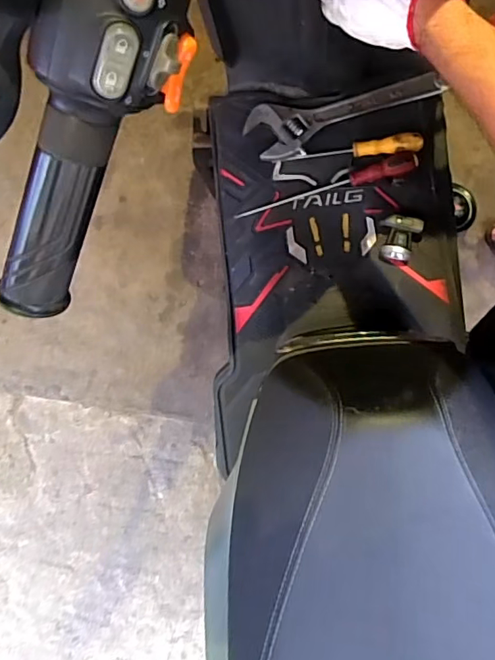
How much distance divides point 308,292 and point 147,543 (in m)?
0.801

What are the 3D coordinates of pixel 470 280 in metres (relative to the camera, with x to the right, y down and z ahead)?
(0.560, -0.134, 1.206)

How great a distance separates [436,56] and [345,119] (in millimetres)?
517

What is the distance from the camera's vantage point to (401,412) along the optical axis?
1.495 feet

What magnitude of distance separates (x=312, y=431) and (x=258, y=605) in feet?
0.536

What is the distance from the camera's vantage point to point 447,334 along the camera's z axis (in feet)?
2.640

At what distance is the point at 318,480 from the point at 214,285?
0.897 metres

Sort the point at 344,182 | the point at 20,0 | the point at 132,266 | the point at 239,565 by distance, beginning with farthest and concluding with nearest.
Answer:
1. the point at 132,266
2. the point at 344,182
3. the point at 239,565
4. the point at 20,0

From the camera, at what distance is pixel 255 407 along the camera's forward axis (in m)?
0.590

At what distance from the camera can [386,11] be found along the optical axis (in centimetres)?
33.7

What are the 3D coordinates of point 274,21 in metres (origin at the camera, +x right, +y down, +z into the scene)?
(0.043, -0.459, 0.688)

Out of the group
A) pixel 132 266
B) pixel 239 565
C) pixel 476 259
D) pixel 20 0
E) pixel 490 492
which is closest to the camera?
pixel 20 0

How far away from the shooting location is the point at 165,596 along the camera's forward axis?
53.59 inches

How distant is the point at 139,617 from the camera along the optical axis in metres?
1.384

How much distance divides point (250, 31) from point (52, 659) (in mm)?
1464

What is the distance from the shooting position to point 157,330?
1333mm

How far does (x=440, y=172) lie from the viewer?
814 mm

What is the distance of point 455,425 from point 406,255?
0.392 meters

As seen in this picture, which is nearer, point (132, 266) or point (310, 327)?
point (310, 327)

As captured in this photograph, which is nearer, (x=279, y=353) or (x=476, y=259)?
(x=279, y=353)

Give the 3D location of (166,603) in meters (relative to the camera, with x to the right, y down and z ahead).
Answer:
(-0.159, 0.593, 1.362)

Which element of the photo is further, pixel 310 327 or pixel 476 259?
pixel 476 259

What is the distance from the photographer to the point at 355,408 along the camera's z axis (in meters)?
0.462
